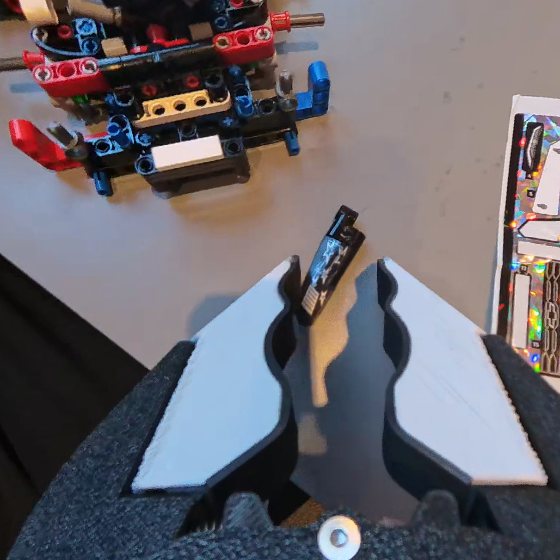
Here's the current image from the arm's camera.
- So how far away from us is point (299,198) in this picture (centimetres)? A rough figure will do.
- 17 cm
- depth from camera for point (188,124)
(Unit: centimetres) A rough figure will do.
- 16 cm
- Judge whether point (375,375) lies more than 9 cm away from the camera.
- Yes
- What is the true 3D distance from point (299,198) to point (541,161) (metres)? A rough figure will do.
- 0.11 m
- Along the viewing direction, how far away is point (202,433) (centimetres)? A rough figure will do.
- 7 cm
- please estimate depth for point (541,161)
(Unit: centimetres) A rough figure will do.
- 16 cm
